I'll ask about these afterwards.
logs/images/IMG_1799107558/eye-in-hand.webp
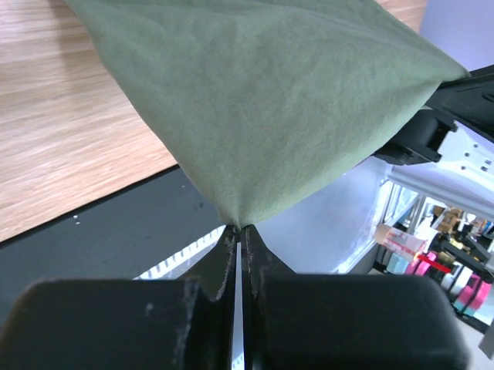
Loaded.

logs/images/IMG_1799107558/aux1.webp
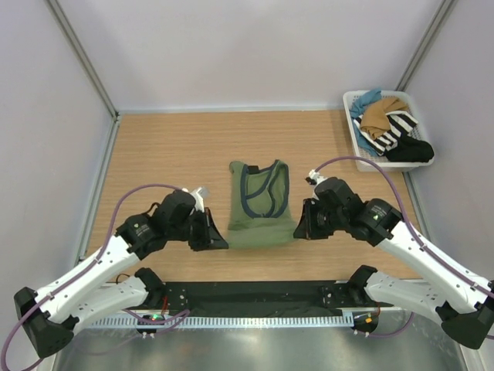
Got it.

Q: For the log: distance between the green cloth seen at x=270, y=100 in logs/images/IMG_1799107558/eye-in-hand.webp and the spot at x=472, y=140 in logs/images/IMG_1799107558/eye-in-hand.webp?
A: About 37.1 cm apart.
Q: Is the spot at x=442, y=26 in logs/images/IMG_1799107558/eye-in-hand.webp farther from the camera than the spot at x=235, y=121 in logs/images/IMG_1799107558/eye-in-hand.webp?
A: Yep.
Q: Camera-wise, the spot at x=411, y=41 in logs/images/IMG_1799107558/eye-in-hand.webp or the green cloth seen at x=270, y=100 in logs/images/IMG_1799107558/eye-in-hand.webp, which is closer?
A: The green cloth seen at x=270, y=100 in logs/images/IMG_1799107558/eye-in-hand.webp is in front.
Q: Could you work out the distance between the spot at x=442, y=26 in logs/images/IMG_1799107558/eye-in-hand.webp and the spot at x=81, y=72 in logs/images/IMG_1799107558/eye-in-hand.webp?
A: roughly 69.6 cm
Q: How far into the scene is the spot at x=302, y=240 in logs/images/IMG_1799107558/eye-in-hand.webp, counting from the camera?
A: 59.5 cm, roughly.
